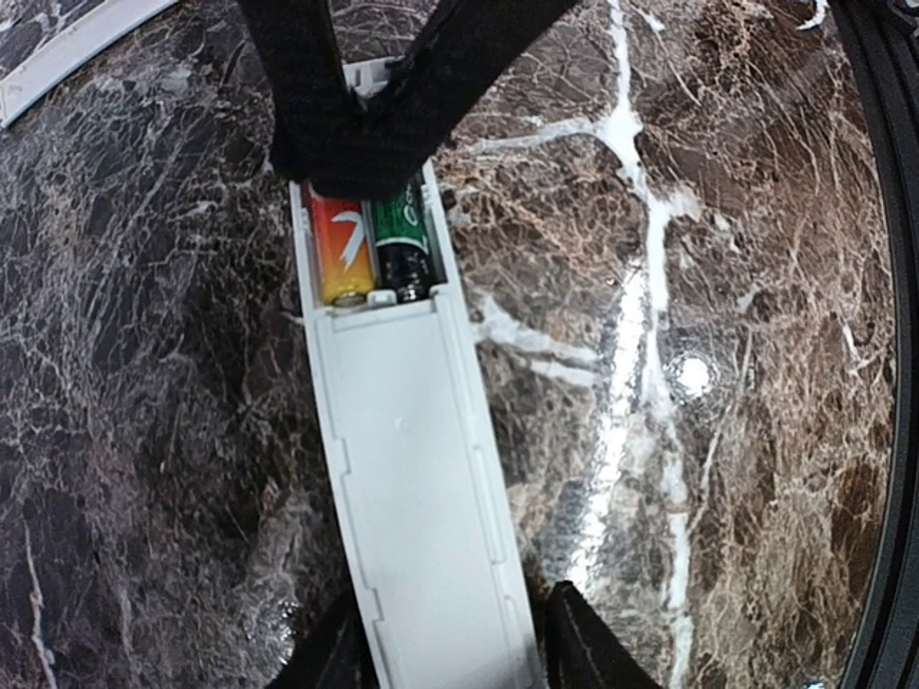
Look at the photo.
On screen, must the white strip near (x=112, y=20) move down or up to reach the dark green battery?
Down.
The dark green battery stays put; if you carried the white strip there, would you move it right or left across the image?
Right.
